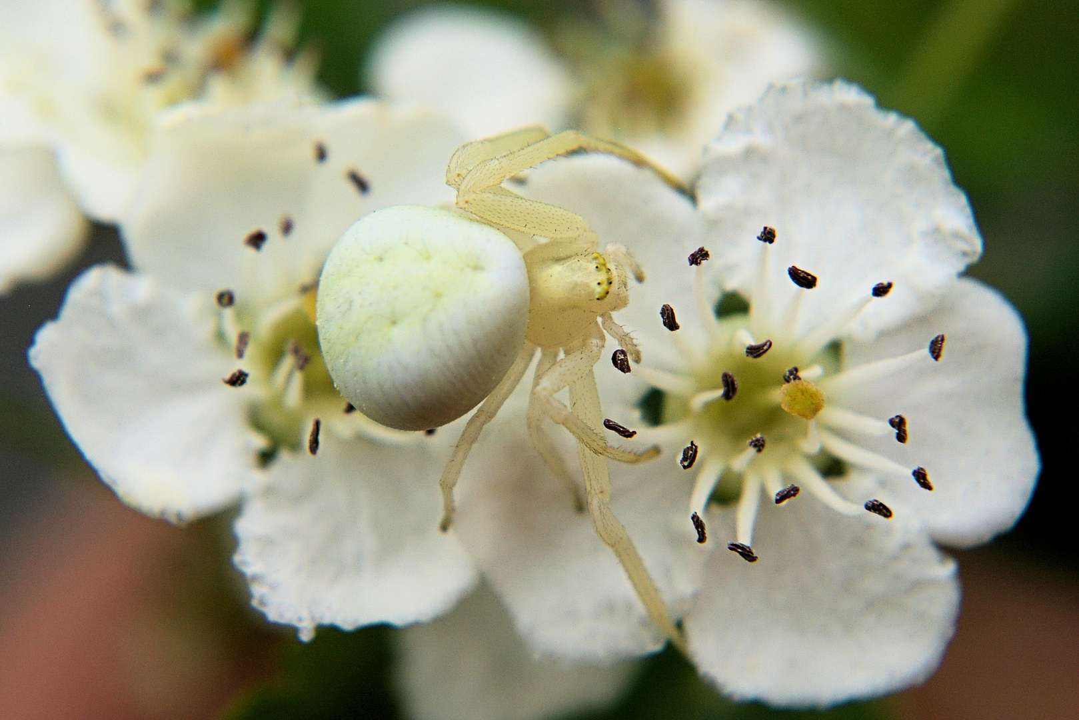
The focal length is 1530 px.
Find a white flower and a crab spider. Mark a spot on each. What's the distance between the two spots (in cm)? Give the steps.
White flower: at (841, 406), depth ≈ 3.9 cm
Crab spider: at (489, 321), depth ≈ 3.6 cm
Difference across the image ≈ 0.9 cm
Depth difference = 3.9 - 3.6 = 0.3 cm
Straight-line distance = sqrt(difference across the image^2 + depth difference^2) = sqrt(0.9^2 + 0.3^2) = 0.9 cm
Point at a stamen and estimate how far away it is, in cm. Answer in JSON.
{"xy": [860, 456], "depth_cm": 3.8}
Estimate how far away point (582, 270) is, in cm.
4.0
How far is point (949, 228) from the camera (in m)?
0.04
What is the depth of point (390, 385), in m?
0.04
